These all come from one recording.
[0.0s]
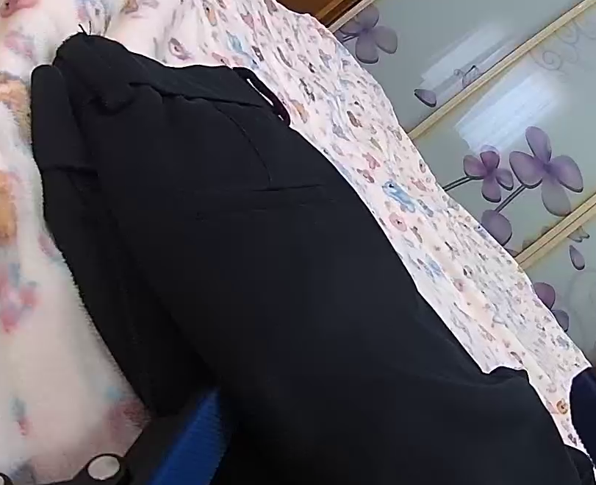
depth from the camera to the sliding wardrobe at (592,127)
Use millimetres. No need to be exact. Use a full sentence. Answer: From the lens, the sliding wardrobe at (592,127) is about 1869 millimetres away.
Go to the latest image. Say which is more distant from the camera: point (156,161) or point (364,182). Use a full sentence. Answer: Of the pair point (156,161) and point (364,182), the one farther out is point (364,182).
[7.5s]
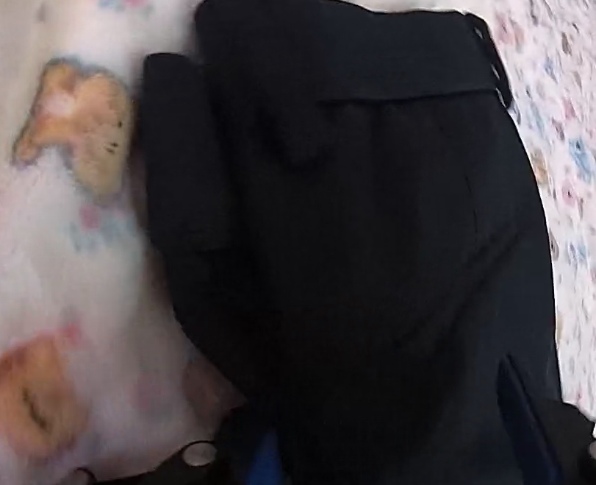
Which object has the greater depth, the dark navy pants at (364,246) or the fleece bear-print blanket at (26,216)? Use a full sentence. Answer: As for the dark navy pants at (364,246) and the fleece bear-print blanket at (26,216), the farther away is the dark navy pants.
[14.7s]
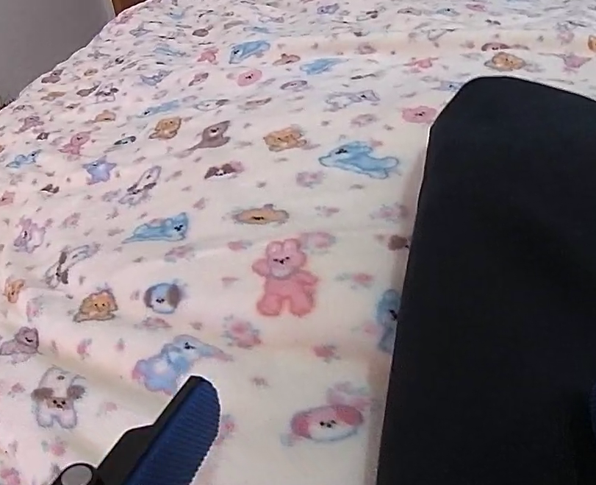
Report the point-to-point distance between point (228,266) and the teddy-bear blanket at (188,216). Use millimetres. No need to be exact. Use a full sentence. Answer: Between point (228,266) and the teddy-bear blanket at (188,216), the distance is 69 millimetres.
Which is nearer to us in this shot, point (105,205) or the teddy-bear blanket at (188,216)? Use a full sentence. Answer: Of point (105,205) and the teddy-bear blanket at (188,216), the camera is closer to the teddy-bear blanket at (188,216).
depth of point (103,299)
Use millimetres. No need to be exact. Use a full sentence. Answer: From where the picture was taken, point (103,299) is about 246 millimetres away.
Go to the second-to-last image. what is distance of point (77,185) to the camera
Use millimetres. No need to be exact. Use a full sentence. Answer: The camera depth at point (77,185) is 82 millimetres.
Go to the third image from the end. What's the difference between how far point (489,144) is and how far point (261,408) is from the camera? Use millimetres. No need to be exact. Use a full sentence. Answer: Along the optical axis, point (489,144) is offset behind point (261,408) by 1958 millimetres.
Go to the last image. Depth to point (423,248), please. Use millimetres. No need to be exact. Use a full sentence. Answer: The distance from the camera to point (423,248) is 165 millimetres.
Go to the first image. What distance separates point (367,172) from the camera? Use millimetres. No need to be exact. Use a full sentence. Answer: The camera is separated from point (367,172) by 538 millimetres.
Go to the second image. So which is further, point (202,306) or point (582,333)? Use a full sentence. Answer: From the camera's viewpoint, the farther of point (202,306) and point (582,333) is point (582,333).
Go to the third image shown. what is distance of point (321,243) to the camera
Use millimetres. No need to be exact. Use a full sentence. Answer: Point (321,243) has a depth from the camera of 219 millimetres.
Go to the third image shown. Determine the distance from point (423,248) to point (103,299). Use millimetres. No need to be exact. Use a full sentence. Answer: The Euclidean distance from point (423,248) to point (103,299) measures 184 millimetres.
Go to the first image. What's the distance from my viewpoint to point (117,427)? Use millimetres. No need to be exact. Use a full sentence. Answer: Seen from the camera, point (117,427) lies at a depth of 102 millimetres.
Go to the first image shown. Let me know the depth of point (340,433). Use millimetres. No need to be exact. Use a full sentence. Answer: The depth of point (340,433) is 103 millimetres.
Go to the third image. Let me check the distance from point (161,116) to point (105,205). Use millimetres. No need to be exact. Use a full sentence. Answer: The distance separating point (161,116) and point (105,205) is roughly 131 millimetres.
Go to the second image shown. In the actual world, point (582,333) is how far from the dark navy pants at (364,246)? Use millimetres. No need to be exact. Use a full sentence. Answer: Measured in 3D, the distance from point (582,333) to the dark navy pants at (364,246) is 381 millimetres.
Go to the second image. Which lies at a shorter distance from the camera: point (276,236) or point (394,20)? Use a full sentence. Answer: Checking point (276,236) against point (394,20), the one with less depth is point (276,236).
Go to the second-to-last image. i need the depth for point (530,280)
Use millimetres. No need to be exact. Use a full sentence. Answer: The estimated depth of point (530,280) from the camera is 162 millimetres.
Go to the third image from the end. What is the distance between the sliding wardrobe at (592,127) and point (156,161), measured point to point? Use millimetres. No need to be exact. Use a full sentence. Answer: A string stretched from the sliding wardrobe at (592,127) to point (156,161) would measure 2356 millimetres.
